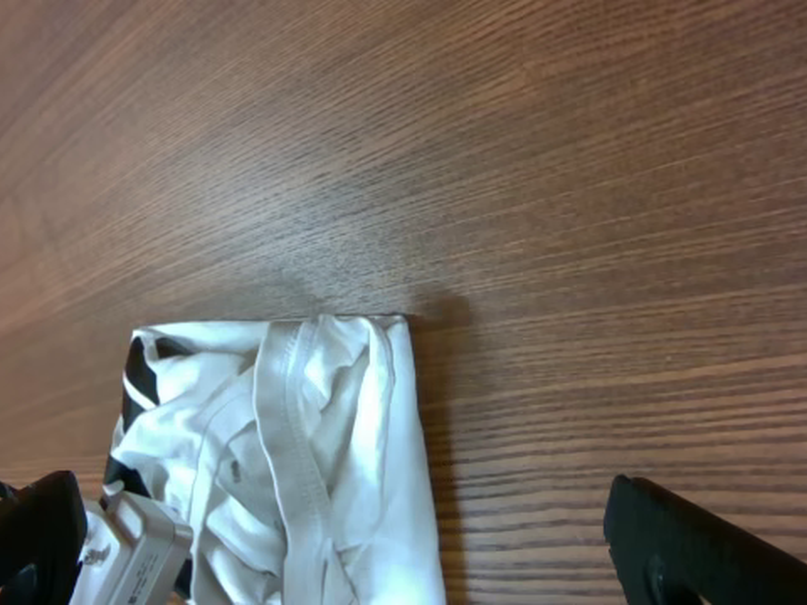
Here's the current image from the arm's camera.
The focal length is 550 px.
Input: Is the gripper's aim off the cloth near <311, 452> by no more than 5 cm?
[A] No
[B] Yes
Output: [A]
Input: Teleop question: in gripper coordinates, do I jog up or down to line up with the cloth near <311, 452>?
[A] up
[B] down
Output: [B]
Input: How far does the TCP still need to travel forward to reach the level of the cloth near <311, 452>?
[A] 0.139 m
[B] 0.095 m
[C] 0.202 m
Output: [A]
